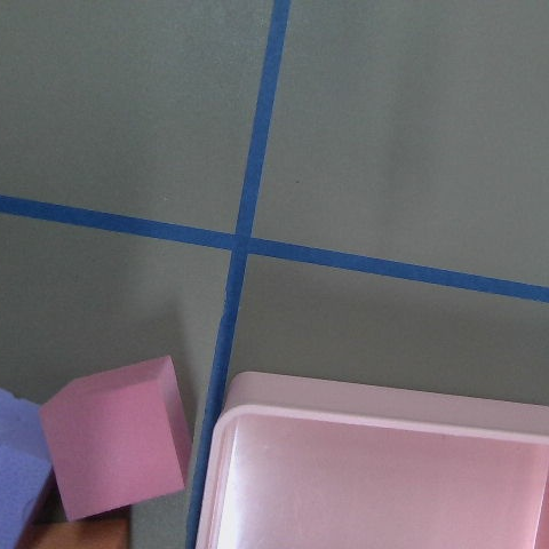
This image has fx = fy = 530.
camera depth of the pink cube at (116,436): 26 cm
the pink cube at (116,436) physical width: 7 cm
